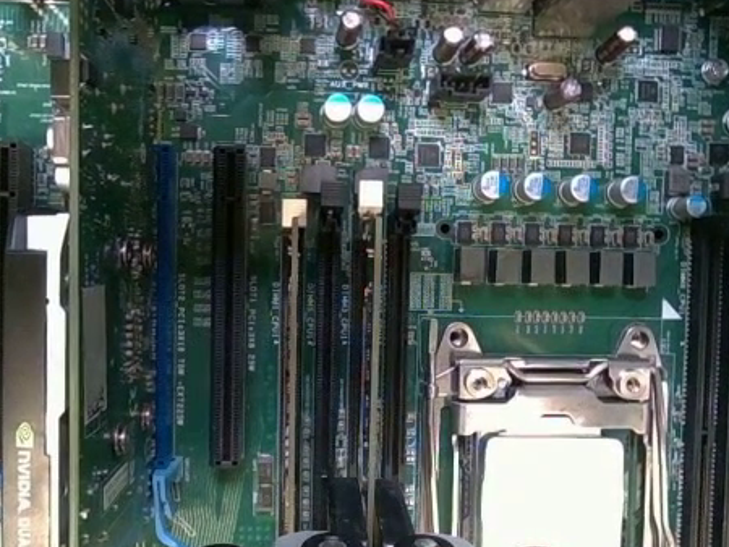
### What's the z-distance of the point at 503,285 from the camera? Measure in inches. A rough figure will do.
8 in.

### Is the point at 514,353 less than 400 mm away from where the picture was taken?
yes

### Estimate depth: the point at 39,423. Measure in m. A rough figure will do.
About 0.11 m from the camera.

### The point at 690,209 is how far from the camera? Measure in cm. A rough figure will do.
Its depth is about 19 cm.

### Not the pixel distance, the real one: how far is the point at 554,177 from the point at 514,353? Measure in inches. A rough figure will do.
About 2 in, straight-line.

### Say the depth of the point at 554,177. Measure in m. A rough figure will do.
Maybe 0.20 m.

